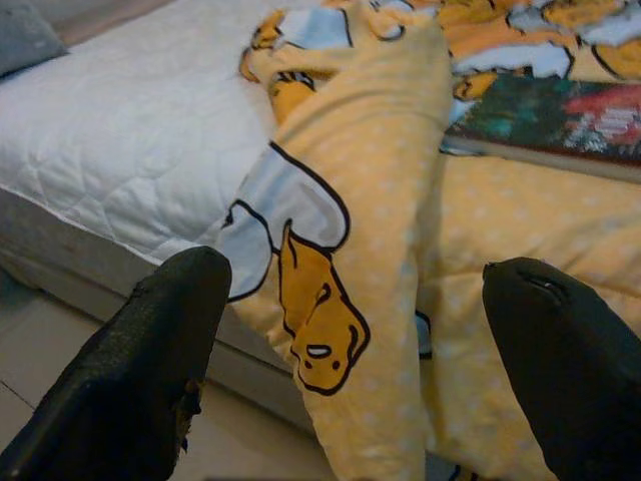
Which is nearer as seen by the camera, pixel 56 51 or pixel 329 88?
pixel 329 88

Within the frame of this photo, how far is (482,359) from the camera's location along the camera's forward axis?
1.100 ft

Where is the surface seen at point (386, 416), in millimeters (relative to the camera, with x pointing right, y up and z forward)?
(47, -130, 311)

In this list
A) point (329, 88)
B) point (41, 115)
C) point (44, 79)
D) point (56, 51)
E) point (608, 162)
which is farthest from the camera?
point (56, 51)

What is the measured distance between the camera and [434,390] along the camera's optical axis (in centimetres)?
35.2

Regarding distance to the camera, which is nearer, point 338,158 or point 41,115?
point 338,158

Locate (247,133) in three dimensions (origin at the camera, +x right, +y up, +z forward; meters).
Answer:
(-0.102, 0.147, 0.542)

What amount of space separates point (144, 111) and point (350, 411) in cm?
60.4

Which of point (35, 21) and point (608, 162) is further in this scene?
point (35, 21)

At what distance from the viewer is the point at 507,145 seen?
1.256 ft

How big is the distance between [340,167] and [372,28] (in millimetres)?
313

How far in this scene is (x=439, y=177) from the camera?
377 mm

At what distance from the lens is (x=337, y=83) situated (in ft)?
1.448

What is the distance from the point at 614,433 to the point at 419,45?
48.0 cm

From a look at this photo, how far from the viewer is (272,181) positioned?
42.6 cm

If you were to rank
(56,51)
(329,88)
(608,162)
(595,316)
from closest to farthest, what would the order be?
(595,316), (608,162), (329,88), (56,51)

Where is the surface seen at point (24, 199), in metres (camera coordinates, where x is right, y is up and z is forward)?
(-0.543, 0.082, 0.736)

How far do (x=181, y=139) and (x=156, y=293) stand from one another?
0.562m

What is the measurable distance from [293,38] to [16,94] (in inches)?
29.40

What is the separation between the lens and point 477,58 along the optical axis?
53.4 cm

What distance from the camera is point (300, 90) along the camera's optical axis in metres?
0.482

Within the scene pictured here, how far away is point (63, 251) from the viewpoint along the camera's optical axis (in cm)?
82.5

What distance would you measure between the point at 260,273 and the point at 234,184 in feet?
0.389
